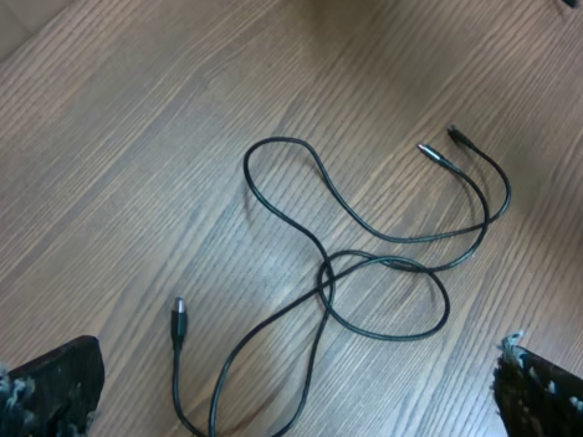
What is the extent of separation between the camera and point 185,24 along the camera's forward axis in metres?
0.455

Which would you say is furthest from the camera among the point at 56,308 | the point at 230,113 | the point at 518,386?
the point at 230,113

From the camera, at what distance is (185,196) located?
41.8 centimetres

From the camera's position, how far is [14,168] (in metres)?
0.408

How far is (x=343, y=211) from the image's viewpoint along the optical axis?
16.92 inches

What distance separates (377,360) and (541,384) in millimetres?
347

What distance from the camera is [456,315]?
16.50 inches

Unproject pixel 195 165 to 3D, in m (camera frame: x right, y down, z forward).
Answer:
(-0.100, -0.055, 0.425)

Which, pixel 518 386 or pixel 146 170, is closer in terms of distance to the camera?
pixel 518 386

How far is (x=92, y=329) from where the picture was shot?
1.267ft

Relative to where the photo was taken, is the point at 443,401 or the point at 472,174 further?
the point at 472,174

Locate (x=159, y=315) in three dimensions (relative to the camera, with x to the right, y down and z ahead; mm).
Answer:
(-127, 94, 394)

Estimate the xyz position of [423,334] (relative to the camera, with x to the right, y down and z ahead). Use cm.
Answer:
(12.3, 10.9, 37.3)

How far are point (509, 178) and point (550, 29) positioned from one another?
21.6 centimetres

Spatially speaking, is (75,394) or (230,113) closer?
(75,394)

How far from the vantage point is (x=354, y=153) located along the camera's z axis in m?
0.443

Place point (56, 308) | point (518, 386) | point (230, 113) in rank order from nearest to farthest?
point (518, 386), point (56, 308), point (230, 113)

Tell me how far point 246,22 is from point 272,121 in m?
0.123

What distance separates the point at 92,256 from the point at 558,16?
0.624 metres

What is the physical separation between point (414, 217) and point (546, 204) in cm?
16.1

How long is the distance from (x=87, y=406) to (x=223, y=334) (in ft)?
1.025

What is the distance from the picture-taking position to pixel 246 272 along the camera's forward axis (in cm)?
40.9

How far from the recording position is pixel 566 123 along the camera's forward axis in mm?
475
